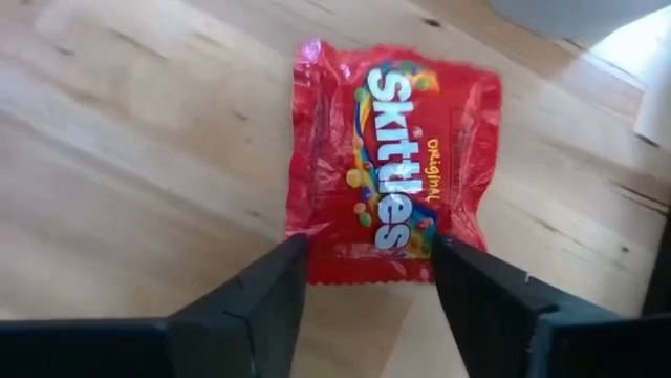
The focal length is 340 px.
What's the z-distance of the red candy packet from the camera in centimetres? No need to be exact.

approx. 10cm

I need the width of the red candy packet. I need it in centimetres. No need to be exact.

approx. 6cm

